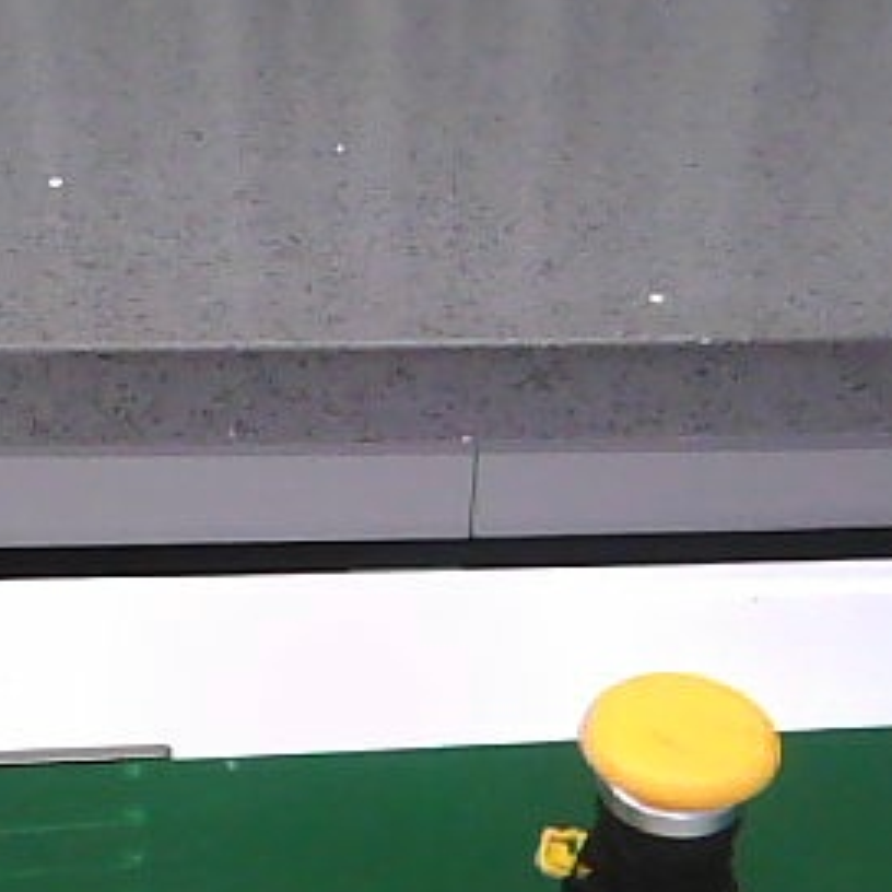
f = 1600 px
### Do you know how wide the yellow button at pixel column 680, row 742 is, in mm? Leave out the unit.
38

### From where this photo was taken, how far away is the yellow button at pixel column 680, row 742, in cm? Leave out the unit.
31.4

